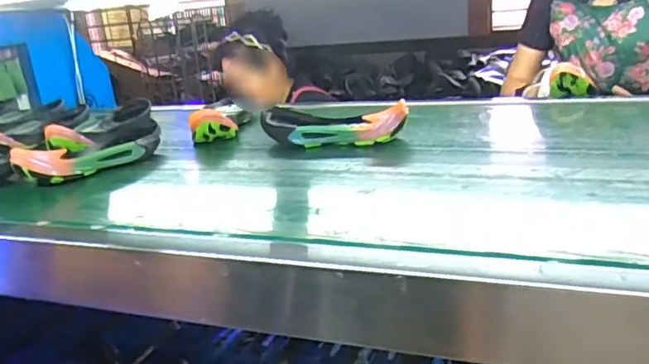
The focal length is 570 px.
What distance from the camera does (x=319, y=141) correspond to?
0.90m

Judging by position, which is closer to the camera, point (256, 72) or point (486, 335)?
point (486, 335)

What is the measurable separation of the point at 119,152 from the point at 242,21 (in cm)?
102.6

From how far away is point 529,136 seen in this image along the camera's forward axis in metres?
1.58

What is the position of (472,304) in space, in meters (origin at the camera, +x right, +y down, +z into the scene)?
(0.287, 0.239, 1.109)

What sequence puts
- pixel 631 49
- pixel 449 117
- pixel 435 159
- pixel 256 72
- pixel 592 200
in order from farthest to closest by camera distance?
1. pixel 256 72
2. pixel 631 49
3. pixel 449 117
4. pixel 435 159
5. pixel 592 200

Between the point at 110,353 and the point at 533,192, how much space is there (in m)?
0.70

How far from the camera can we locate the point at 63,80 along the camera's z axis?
1.69m

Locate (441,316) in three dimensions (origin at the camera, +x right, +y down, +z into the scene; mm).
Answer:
(231, 265, 1124)

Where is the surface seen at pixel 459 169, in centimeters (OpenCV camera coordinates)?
(17.2, -1.6, 73.0)

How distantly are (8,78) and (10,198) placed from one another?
92.3 centimetres

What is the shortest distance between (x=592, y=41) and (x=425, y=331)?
871 mm

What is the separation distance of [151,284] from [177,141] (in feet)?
0.88

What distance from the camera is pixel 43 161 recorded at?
0.83m

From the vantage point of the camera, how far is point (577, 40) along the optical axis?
58.29 inches

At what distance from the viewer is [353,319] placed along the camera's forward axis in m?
1.14

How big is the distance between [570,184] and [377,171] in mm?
235

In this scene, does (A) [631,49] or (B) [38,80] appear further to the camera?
(B) [38,80]

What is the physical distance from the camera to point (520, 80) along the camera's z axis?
1698 mm

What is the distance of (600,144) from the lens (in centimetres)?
78.9

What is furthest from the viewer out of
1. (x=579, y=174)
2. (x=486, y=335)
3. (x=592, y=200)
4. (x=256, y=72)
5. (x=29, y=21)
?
(x=256, y=72)

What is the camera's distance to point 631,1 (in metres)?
1.40

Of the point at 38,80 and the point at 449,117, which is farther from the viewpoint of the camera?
the point at 38,80
